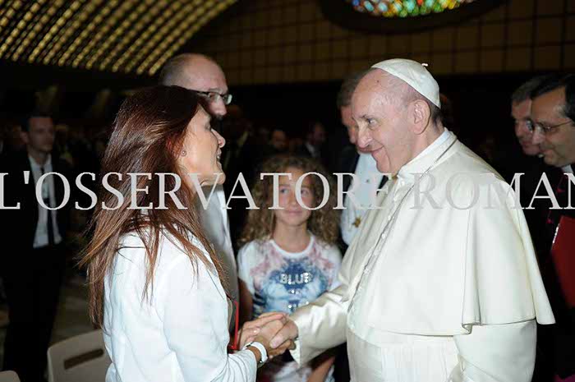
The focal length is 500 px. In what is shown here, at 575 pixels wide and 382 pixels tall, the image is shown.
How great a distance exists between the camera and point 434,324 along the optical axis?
1.65m

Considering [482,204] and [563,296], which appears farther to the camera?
[563,296]

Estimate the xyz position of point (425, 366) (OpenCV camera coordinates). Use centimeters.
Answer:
(47, 60, 172)

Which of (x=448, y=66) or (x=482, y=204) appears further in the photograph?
(x=448, y=66)

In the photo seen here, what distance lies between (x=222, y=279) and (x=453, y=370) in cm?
82

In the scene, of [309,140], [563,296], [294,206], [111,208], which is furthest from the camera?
[309,140]

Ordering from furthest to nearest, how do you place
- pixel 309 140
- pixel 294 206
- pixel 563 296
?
pixel 309 140, pixel 294 206, pixel 563 296

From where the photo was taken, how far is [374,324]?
175cm

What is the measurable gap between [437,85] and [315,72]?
56.9ft

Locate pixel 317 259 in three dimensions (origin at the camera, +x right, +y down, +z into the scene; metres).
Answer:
(0.17, 0.38, 2.82)

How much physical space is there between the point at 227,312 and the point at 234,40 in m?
21.5

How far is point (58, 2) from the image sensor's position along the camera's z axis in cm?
2116

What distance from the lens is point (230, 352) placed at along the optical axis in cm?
187

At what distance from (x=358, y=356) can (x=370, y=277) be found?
0.32 meters

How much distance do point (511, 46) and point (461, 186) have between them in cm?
1513

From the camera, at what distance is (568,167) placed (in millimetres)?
2629

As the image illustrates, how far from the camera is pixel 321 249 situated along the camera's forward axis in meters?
2.88

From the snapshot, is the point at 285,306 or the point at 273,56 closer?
the point at 285,306

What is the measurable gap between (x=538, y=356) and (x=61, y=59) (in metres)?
25.3

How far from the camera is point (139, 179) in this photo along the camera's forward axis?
1.40m

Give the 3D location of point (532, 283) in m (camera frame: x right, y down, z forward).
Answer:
(0.81, 0.31, 1.66)

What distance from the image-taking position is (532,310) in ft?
5.20

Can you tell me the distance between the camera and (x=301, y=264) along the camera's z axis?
278 cm
